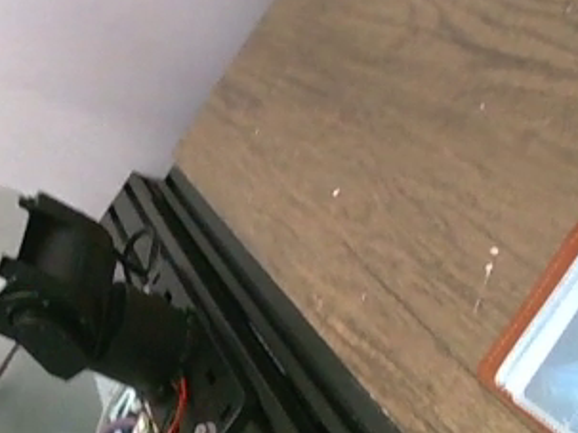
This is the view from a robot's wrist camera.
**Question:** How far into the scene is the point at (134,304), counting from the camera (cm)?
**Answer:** The camera is 46.9 cm from the point at (134,304).

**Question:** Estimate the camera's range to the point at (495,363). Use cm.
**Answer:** I'd estimate 32.2 cm.

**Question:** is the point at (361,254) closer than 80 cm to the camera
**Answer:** Yes.

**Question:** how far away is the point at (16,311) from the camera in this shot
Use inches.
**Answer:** Somewhere near 16.1 in.

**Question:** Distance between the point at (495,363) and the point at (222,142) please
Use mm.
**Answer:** That's roughly 368 mm.

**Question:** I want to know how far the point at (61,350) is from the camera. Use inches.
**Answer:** Somewhere near 17.0 in.

